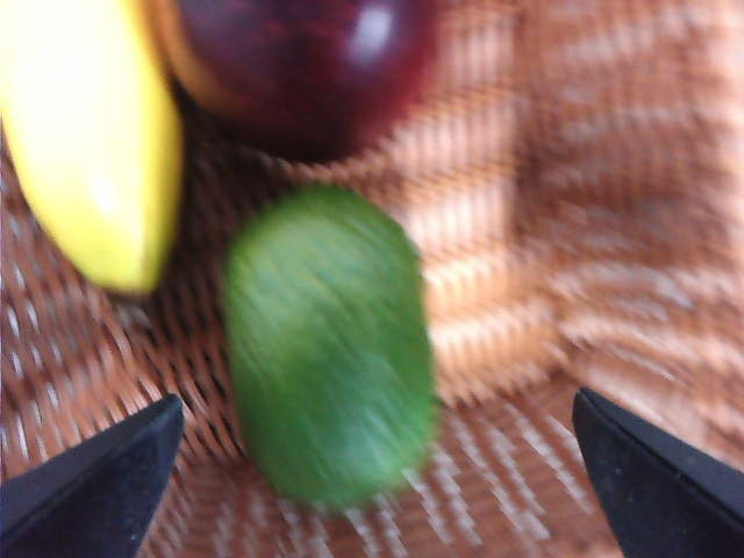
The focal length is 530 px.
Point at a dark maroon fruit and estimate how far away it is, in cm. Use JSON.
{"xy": [303, 59], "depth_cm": 10.6}
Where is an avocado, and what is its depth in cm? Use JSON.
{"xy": [328, 350], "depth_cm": 11.8}
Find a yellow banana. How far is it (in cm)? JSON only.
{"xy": [94, 152], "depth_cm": 12.0}
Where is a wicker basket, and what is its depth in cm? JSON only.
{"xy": [523, 233], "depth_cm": 18.4}
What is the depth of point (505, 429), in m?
0.171
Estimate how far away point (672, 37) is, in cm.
12.7
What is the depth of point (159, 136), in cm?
12.8
